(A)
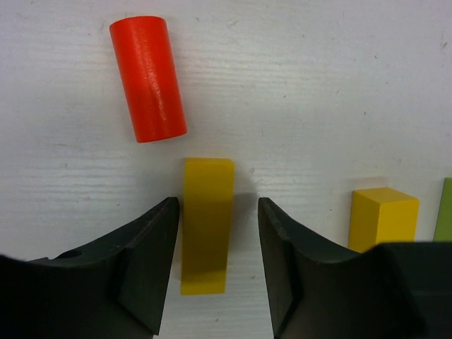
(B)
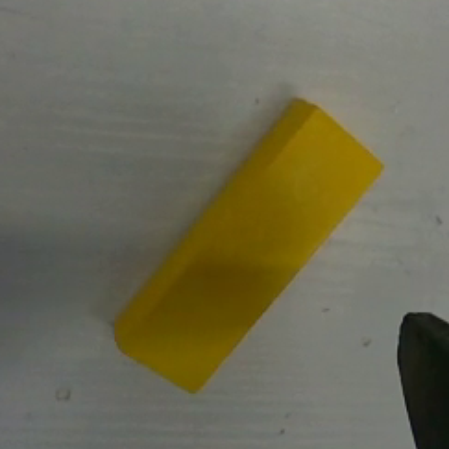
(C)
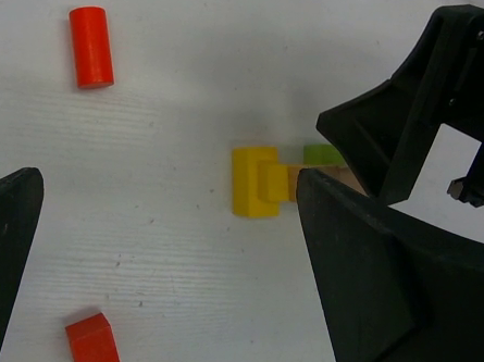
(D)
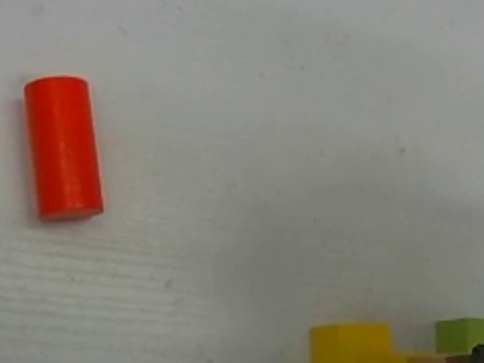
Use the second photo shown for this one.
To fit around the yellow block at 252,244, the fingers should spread 3 cm.
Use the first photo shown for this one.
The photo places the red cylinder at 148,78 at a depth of 11 cm.
